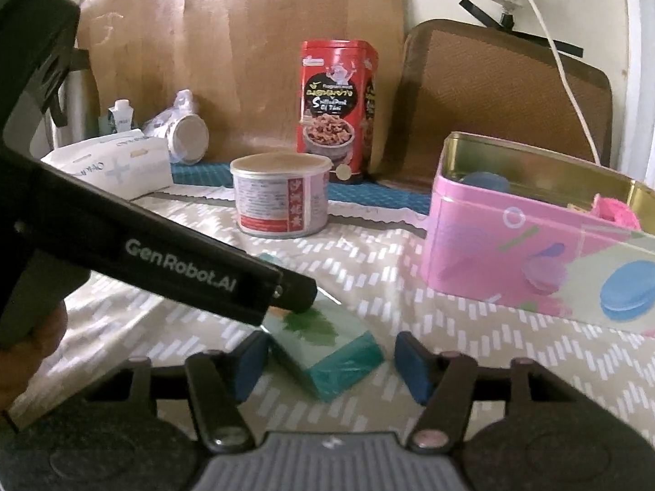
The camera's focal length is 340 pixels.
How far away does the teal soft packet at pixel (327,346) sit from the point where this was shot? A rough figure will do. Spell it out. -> Thirteen centimetres
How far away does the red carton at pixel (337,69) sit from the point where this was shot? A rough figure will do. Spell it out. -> Thirty-seven centimetres
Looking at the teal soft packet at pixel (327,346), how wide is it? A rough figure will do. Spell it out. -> Four centimetres
